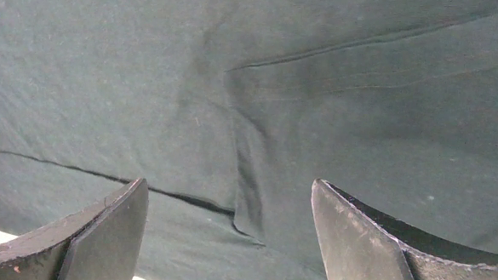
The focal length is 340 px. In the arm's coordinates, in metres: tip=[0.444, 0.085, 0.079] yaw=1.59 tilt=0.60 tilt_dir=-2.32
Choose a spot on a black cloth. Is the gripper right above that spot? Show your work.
Black cloth: at (231, 71)
Going straight down, the gripper lands at: (278, 131)
Gap right in the picture ≈ -0.030 m
Gap up in the picture ≈ 0.035 m
Picture right, in the arm's axes = (cos(yaw), sin(yaw)) = (cos(1.59), sin(1.59)) = (-0.019, 1.000)
Picture up, in the arm's axes = (-sin(yaw), cos(yaw)) = (-1.000, -0.019)
Move = gap right × picture right + gap up × picture up = -0.030 × (-0.019, 1.000) + 0.035 × (-1.000, -0.019) = (-0.034, -0.031) m
New position = tip + move = (0.444, 0.085) + (-0.034, -0.031) = (0.410, 0.054) m
Distance to move = √((-0.034)² + (-0.031)²) = 0.046 m
Lined up (within 0.02 m)? 0.046 ≥ 0.02, so no
